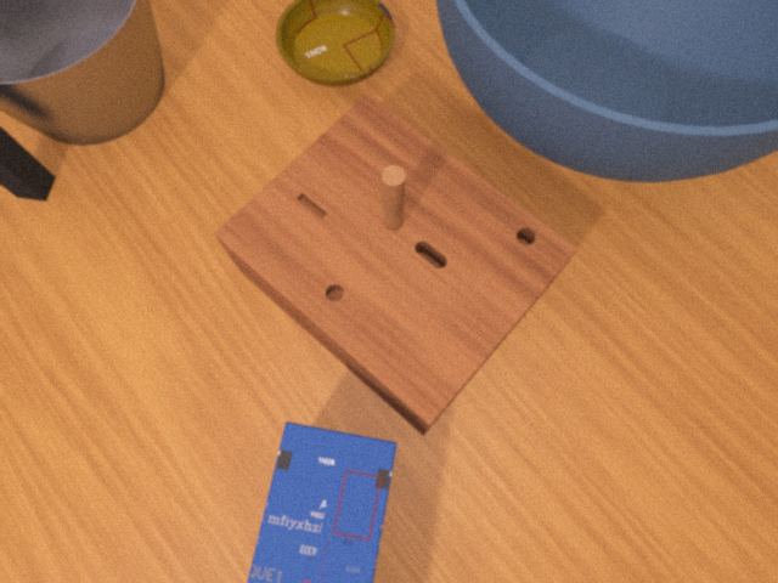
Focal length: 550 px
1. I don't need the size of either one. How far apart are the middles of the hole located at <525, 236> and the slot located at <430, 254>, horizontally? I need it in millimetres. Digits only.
46
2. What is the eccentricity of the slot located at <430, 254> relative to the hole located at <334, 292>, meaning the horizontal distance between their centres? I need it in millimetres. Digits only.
48
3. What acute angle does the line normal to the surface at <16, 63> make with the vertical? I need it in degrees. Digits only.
75
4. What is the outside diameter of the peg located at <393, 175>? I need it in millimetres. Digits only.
10
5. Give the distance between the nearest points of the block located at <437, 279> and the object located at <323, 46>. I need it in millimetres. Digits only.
40
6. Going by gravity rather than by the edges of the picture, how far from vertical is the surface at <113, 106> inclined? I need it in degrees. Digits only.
13
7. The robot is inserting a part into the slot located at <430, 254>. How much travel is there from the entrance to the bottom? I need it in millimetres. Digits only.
14
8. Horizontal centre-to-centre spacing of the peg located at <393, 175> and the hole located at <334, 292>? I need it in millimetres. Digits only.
45
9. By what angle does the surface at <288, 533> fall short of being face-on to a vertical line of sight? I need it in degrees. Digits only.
0
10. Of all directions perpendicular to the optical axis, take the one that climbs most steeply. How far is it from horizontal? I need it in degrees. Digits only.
20
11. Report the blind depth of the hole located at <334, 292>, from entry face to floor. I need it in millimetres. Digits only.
7
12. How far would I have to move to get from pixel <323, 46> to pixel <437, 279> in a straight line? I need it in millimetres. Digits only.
197
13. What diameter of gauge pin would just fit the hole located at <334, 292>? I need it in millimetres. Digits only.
8
